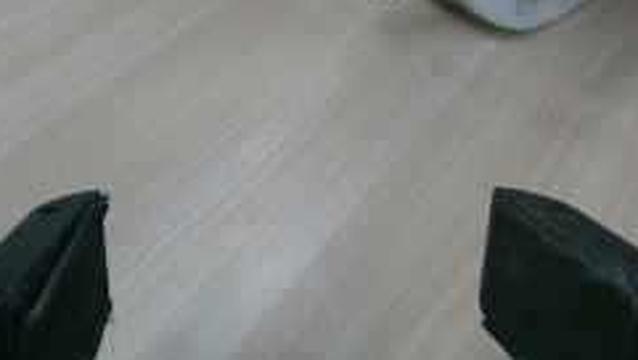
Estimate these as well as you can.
Depth-wise, the point at (567, 99) or the point at (160, 250): which comes first?
point at (160, 250)
Depth-wise, the point at (247, 91) or the point at (631, 56): which comes first?
point at (247, 91)
Depth-wise, the point at (620, 133) or the point at (56, 170): which comes first?
point at (56, 170)
Find out if the point at (186, 228) is farther than 10 cm from the camera
Yes.
dist the point at (567, 99) to the point at (56, 170)? Use cm. No need to be exact.
16
